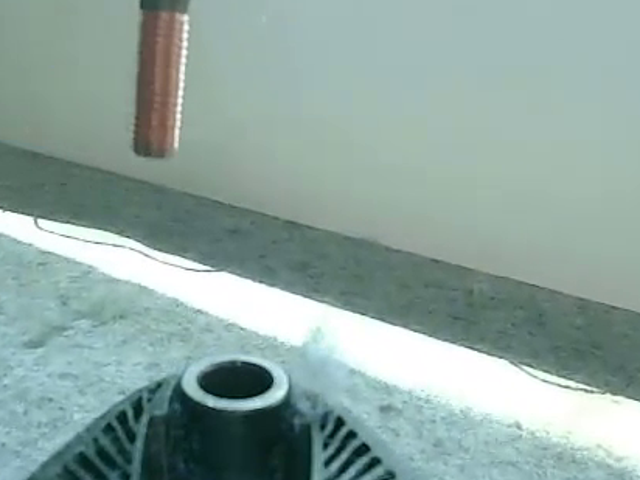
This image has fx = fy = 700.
**how far between the point at x=14, y=229 and the point at x=356, y=227
Report lengths in m.**
0.250 m

**Between the point at x=445, y=283 and the point at x=333, y=267, what's the distance in m?**
0.075 m

**I'd like the distance from the camera to the point at x=14, y=229. Report lengths in m.**
0.493 m

**distance from the point at x=499, y=146 to the point at x=111, y=137 in m?**
0.328 m

**How far does the point at x=499, y=146 lie from the point of view of this shot in m?**
0.464 m

**From this vantage point, how far off is the point at x=445, y=283 in m?**
0.475 m

